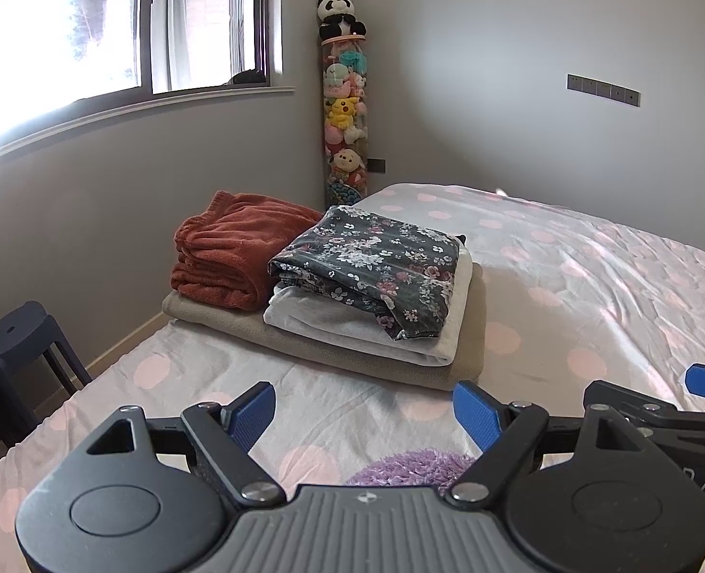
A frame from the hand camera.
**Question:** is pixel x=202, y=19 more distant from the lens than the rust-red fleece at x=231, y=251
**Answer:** Yes.

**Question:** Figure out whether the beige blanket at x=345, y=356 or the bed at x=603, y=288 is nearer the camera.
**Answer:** The beige blanket.

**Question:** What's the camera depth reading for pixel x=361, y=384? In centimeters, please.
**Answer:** 45.1 cm.

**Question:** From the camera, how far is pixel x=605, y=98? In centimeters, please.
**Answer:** 137.6 cm.

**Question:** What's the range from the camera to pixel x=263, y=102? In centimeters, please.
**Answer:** 160.8 cm.

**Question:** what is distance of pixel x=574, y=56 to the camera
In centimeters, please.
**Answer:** 135.5 cm.

